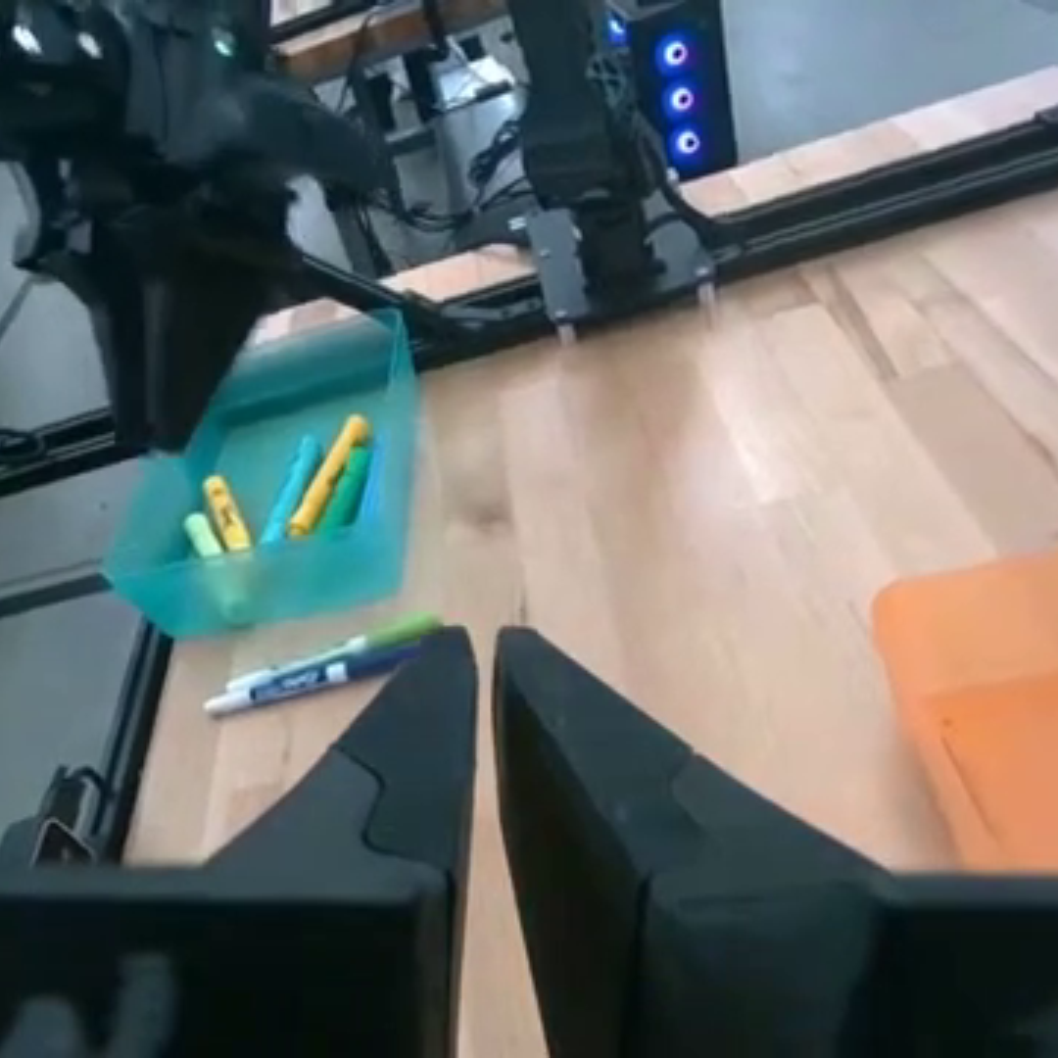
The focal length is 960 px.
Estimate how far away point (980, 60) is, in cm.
277.2
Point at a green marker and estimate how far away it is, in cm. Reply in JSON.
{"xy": [380, 642], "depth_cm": 56.1}
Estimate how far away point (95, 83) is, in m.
0.30
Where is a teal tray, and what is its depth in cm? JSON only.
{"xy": [327, 371], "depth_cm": 78.0}
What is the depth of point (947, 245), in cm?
66.8
